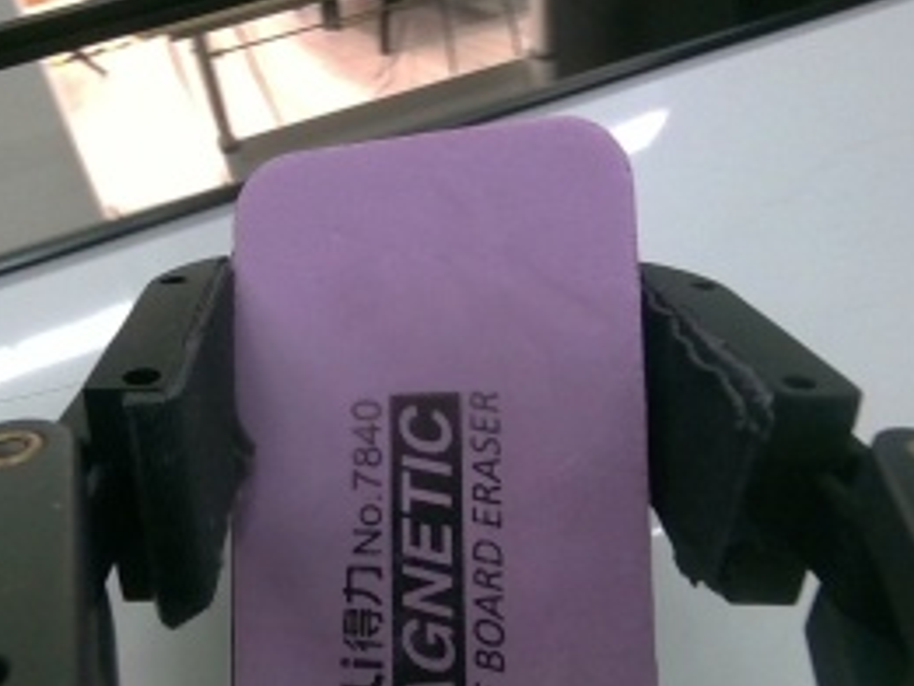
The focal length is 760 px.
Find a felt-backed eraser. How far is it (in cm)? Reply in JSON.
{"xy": [446, 624], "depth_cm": 9.7}
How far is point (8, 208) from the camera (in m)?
1.460
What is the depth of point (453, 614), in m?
0.097
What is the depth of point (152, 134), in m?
1.535
